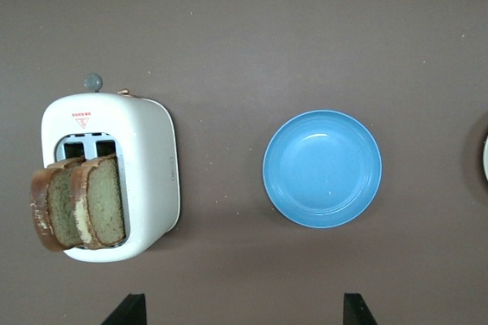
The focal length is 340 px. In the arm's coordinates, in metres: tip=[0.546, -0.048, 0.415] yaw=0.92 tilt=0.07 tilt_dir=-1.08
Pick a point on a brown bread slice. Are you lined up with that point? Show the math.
Brown bread slice: pixel (50, 185)
Spot straight below the gripper: (268, 174)
Offset right in the image ≈ -0.234 m
Offset up in the image ≈ 0.024 m, after correcting for the viewing angle (in raw pixels, the point is below the landing spot)
Image right, in the arm's axes = (cos(yaw), sin(yaw)) = (cos(0.92), sin(0.92)) = (0.606, 0.796)
Image up, in the arm's axes = (-sin(yaw), cos(yaw)) = (-0.796, 0.606)
Move = offset right * image right + offset up * image up = -0.234 * (0.606, 0.796) + 0.024 * (-0.796, 0.606) = (-0.161, -0.172) m
Target = tip + move = (0.546, -0.048) + (-0.161, -0.172) = (0.385, -0.220) m
Distance to move = sqrt((-0.161)^2 + (-0.172)^2) = 0.236 m
Lined up (within 0.02 m)? 0.236 >= 0.02, so no
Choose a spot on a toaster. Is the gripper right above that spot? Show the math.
Toaster: pixel (94, 124)
Spot straight below the gripper: (268, 174)
Offset right in the image ≈ -0.214 m
Offset up in the image ≈ 0.090 m
Image right, in the arm's axes = (cos(yaw), sin(yaw)) = (cos(0.92), sin(0.92)) = (0.606, 0.796)
Image up, in the arm's axes = (-sin(yaw), cos(yaw)) = (-0.796, 0.606)
Move = offset right * image right + offset up * image up = -0.214 * (0.606, 0.796) + 0.090 * (-0.796, 0.606) = (-0.201, -0.116) m
Target = tip + move = (0.546, -0.048) + (-0.201, -0.116) = (0.345, -0.164) m
Distance to move = sqrt((-0.201)^2 + (-0.116)^2) = 0.232 m
Lined up (within 0.02 m)? 0.232 >= 0.02, so no
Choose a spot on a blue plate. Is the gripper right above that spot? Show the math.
Blue plate: pixel (322, 159)
Spot straight below the gripper: (268, 174)
Offset right in the image ≈ 0.092 m
Offset up in the image ≈ 0.022 m
Image right, in the arm's axes = (cos(yaw), sin(yaw)) = (cos(0.92), sin(0.92)) = (0.606, 0.796)
Image up, in the arm's axes = (-sin(yaw), cos(yaw)) = (-0.796, 0.606)
Move = offset right * image right + offset up * image up = 0.092 * (0.606, 0.796) + 0.022 * (-0.796, 0.606) = (0.038, 0.087) m
Target = tip + move = (0.546, -0.048) + (0.038, 0.087) = (0.584, 0.039) m
Distance to move = sqrt(0.038^2 + 0.087^2) = 0.095 m
Lined up (within 0.02 m)? 0.095 >= 0.02, so no
